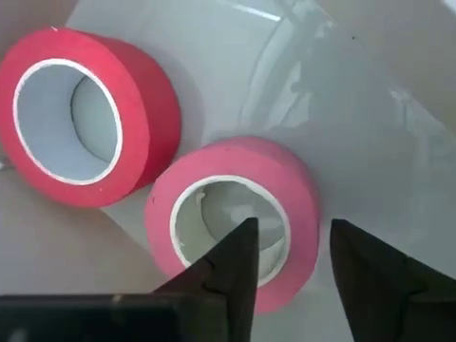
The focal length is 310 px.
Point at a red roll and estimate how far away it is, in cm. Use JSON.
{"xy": [59, 56], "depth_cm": 9.8}
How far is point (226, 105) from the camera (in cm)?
11.7
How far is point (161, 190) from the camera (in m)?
0.10
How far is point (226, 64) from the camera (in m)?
0.11
